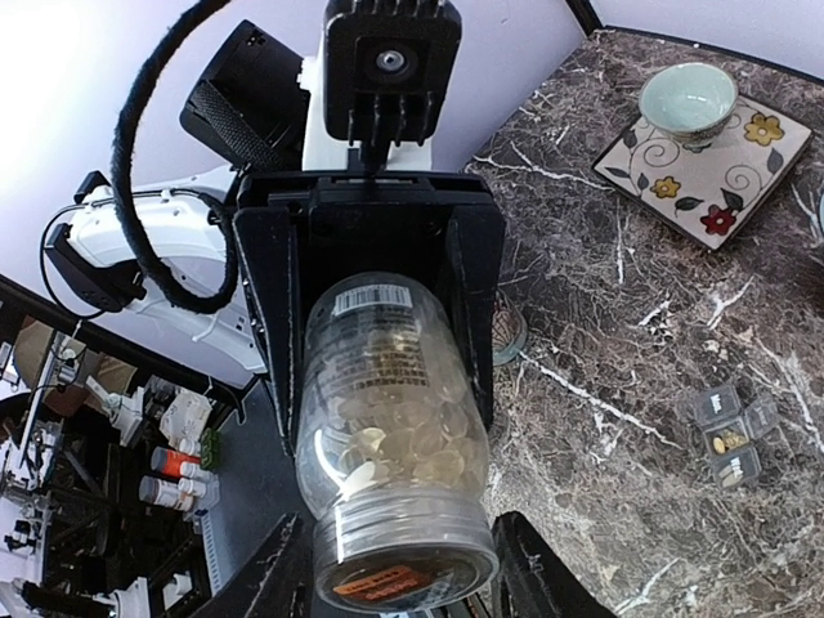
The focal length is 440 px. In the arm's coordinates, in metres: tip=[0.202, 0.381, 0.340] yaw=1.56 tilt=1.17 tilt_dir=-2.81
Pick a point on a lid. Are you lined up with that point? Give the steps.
Lid: pixel (734, 469)
Going straight down, the gripper lands at: (401, 533)
Gap right in the image ≈ 0.089 m
Gap up in the image ≈ 0.036 m
Image right, in the arm's axes = (cos(yaw), sin(yaw)) = (cos(1.56), sin(1.56)) = (0.011, 1.000)
Image up, in the arm's axes = (-sin(yaw), cos(yaw)) = (-1.000, 0.011)
Move = gap right × image right + gap up × image up = 0.089 × (0.011, 1.000) + 0.036 × (-1.000, 0.011) = (-0.035, 0.089) m
Goal = tip + move = (0.202, 0.381) + (-0.035, 0.089) = (0.167, 0.470) m
Distance to move = √((-0.035)² + 0.089²) = 0.096 m
Lined up (within 0.02 m)? 0.096 ≥ 0.02, so no
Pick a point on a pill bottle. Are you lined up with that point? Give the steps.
Pill bottle: pixel (393, 447)
Going straight down, the gripper lands at: (401, 533)
Gap right in the image ≈ 0.009 m
Gap up in the image ≈ 0.017 m
Image right, in the arm's axes = (cos(yaw), sin(yaw)) = (cos(1.56), sin(1.56)) = (0.011, 1.000)
Image up, in the arm's axes = (-sin(yaw), cos(yaw)) = (-1.000, 0.011)
Move = gap right × image right + gap up × image up = 0.009 × (0.011, 1.000) + 0.017 × (-1.000, 0.011) = (-0.017, 0.009) m
Goal = tip + move = (0.202, 0.381) + (-0.017, 0.009) = (0.185, 0.390) m
Distance to move = √((-0.017)² + 0.009²) = 0.019 m
Lined up (within 0.02 m)? 0.019 < 0.02, so yes
